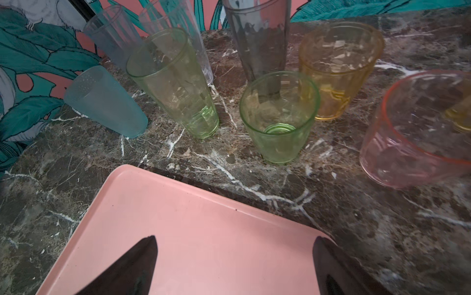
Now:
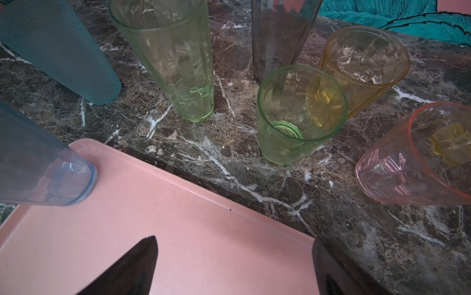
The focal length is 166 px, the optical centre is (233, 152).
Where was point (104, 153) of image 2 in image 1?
[137, 174]
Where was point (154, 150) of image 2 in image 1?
[173, 166]
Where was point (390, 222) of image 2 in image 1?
[406, 208]
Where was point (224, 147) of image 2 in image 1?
[228, 155]
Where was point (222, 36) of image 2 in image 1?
[223, 63]
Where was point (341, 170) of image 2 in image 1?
[344, 160]
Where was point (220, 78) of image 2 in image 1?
[223, 98]
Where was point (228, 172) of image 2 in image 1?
[233, 177]
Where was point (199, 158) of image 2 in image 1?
[208, 168]
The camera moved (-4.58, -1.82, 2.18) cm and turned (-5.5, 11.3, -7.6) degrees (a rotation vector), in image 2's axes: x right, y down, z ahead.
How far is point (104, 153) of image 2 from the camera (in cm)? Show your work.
In image 1: (137, 174)
Lens distortion: small
With the camera's turn undone = (137, 174) rotated by (5.5, -11.3, 7.6) degrees = (86, 143)
Disparity in x = 86 - 104 = -18 px
Pixels from centre = 86 - 233 = -147 px
Depth = (focal length · move right - pixels from centre · move ahead) / disparity = (166 · (-4.58) - (-147) · 2.18) / (-18) = (-760.28 - (-320.46)) / (-18) = -439.82 / (-18) = 24.4 cm
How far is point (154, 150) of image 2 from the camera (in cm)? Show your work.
In image 1: (173, 166)
Lens distortion: small
With the camera's turn undone = (173, 166) rotated by (5.5, -11.3, 7.6) degrees = (132, 139)
Disparity in x = 132 - 154 = -22 px
Pixels from centre = 132 - 233 = -101 px
Depth = (focal length · move right - pixels from centre · move ahead) / disparity = (166 · (-4.58) - (-101) · 2.18) / (-22) = (-760.28 - (-220.18)) / (-22) = -540.1 / (-22) = 24.6 cm
